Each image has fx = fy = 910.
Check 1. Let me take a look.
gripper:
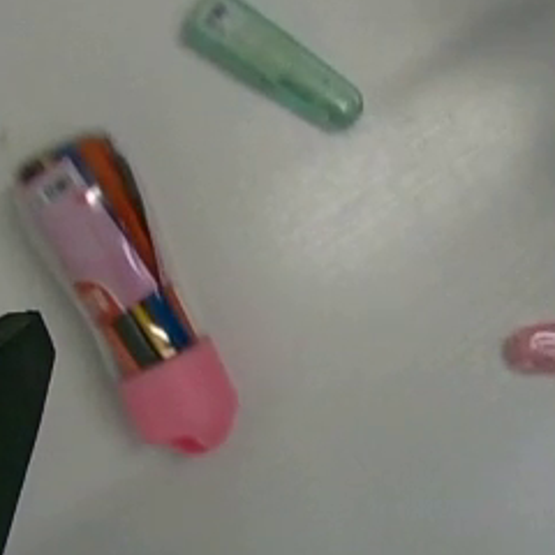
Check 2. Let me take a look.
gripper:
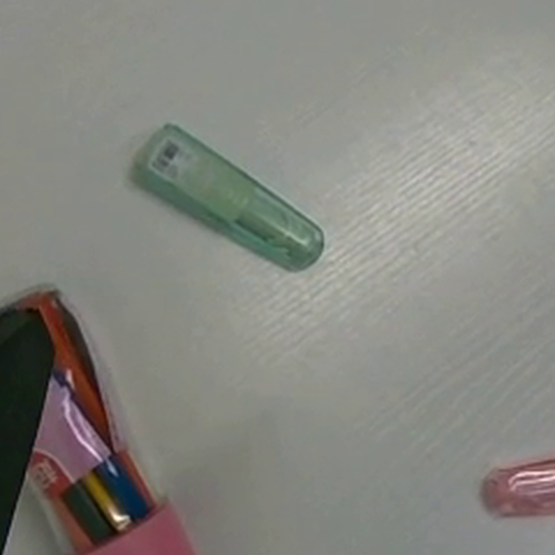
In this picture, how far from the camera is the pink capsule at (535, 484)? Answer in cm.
38.1 centimeters

